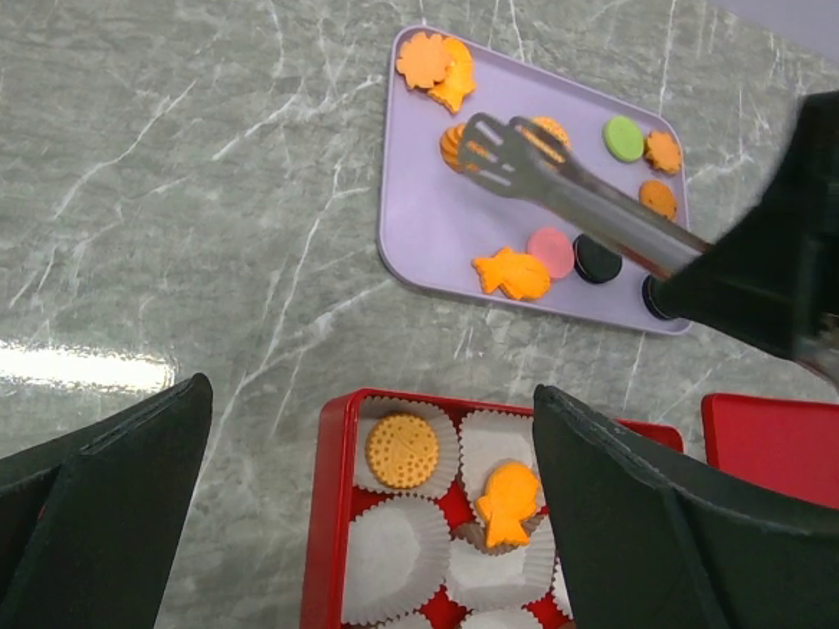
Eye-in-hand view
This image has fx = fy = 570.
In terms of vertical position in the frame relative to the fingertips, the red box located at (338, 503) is further down.
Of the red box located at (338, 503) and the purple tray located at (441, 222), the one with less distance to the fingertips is the red box.
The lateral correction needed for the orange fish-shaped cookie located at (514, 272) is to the right.
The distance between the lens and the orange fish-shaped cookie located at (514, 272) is 426 mm.
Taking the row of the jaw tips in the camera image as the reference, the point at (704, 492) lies below it.
